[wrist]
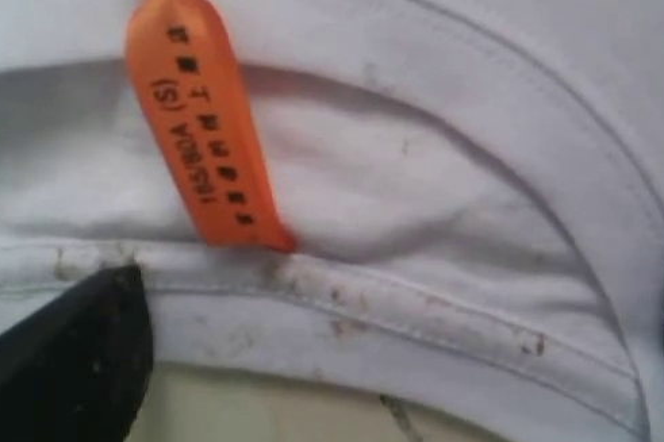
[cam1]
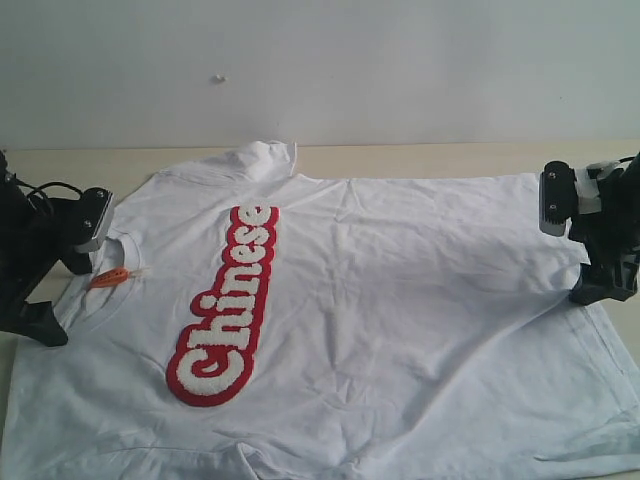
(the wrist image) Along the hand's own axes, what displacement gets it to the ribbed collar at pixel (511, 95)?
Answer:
right by 0.017 m, up by 0.040 m and forward by 0.002 m
